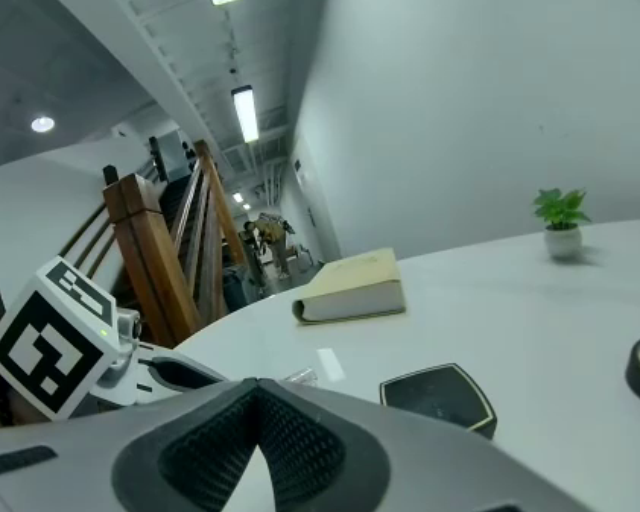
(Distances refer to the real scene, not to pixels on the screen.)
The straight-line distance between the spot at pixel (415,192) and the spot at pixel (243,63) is 211 cm.
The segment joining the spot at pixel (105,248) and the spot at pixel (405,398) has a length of 319 cm.
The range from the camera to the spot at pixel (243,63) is 186 cm.
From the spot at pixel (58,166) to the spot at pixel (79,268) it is 132 cm.
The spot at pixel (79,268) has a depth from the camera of 149 cm.
